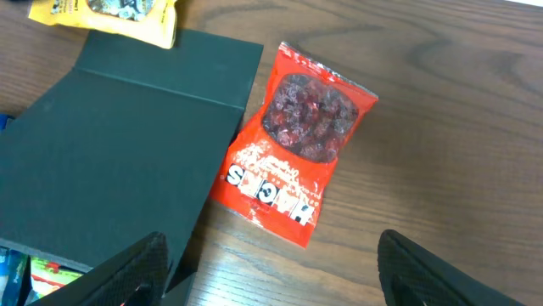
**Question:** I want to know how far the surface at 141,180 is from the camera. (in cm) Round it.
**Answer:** Approx. 23 centimeters.

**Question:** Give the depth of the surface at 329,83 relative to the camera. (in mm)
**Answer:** Approx. 266 millimeters.

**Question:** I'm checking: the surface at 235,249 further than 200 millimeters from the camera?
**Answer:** Yes.

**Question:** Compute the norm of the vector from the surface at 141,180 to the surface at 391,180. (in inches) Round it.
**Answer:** Approx. 9 inches.

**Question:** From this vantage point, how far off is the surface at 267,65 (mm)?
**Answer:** Approx. 301 millimeters.

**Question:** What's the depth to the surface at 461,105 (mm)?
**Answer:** Approx. 286 millimeters.

